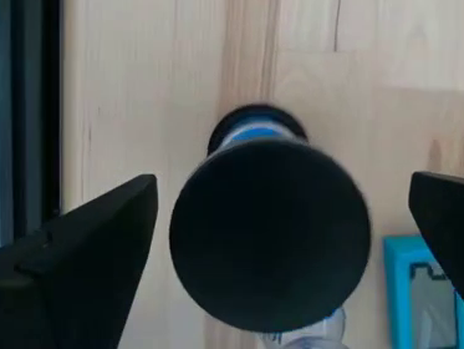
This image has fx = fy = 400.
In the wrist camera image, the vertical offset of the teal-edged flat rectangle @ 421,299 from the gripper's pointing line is 8.5 centimeters down.
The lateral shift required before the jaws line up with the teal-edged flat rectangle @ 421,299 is 6.7 centimeters to the right.
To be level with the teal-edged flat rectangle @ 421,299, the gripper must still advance 5.0 centimeters.
